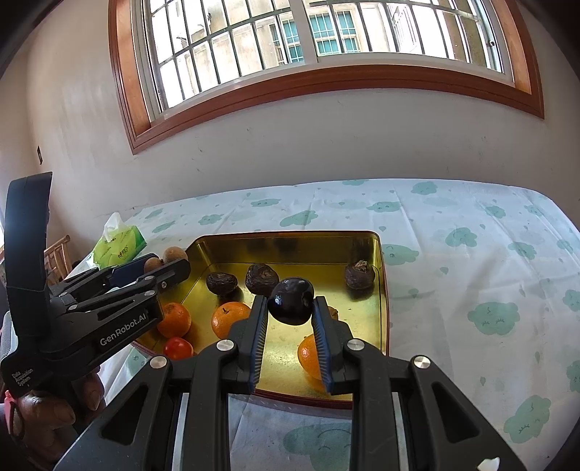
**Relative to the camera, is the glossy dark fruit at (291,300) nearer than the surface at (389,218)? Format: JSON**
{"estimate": true}

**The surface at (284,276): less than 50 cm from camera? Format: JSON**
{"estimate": true}

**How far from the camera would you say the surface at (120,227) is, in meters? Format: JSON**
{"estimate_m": 0.374}

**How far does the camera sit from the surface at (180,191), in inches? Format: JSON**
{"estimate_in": 31.1}

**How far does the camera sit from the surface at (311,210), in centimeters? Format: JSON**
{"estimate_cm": 40.6}

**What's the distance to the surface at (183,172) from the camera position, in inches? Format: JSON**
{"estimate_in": 28.9}

